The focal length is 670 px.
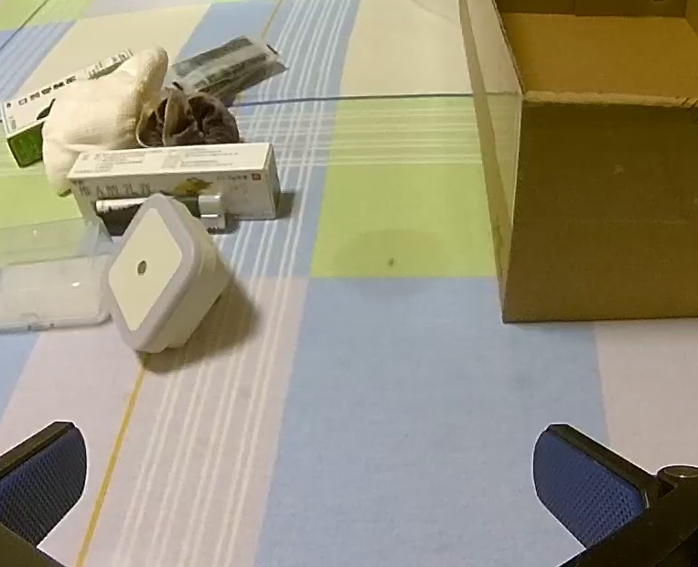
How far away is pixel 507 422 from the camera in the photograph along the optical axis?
0.976 ft

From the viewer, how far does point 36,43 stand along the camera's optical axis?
0.60 m

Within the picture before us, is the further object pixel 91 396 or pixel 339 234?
pixel 339 234

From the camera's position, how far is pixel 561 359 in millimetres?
318

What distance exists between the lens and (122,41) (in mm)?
579

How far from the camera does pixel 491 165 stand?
356 millimetres

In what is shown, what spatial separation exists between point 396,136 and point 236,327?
0.18 m

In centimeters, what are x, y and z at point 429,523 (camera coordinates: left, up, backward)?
(-3.4, -9.8, -26.9)

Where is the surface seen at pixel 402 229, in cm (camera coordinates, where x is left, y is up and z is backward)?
(-3.1, 3.1, -38.7)

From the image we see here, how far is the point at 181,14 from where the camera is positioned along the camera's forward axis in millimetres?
603

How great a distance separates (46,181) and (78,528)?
0.893ft

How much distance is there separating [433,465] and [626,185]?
143 millimetres

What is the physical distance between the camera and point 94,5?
644mm

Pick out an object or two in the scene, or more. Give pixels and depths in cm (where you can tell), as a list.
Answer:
- clear plastic case [38,275]
- white cloth [102,132]: 41.7 cm
- white ointment box [176,179]
- dark pouch [194,123]: 40.9 cm
- white square night light [162,273]: 31.6 cm
- open cardboard box [679,145]: 24.6 cm

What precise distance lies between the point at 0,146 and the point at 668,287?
1.586 ft

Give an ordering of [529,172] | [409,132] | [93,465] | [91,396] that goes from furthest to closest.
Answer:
[409,132], [91,396], [93,465], [529,172]

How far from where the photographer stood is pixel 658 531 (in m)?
0.07

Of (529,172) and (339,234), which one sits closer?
(529,172)
